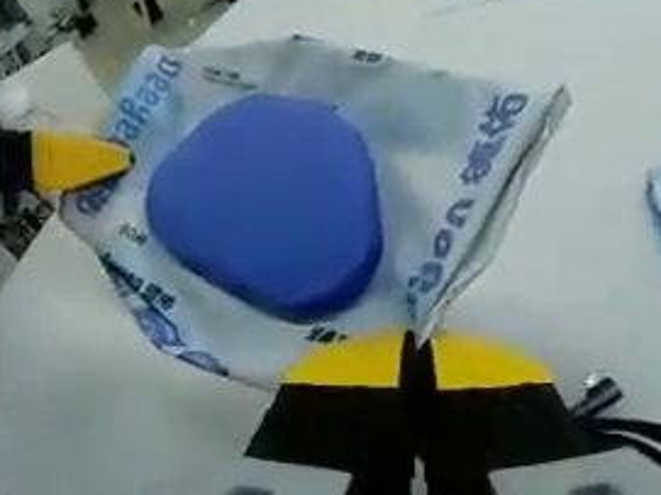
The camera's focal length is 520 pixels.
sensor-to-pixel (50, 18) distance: 469.5 centimetres
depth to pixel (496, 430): 7.8 centimetres
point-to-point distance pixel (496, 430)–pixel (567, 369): 14.6 centimetres
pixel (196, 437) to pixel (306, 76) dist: 21.3 centimetres
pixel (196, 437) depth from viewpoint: 28.3 centimetres
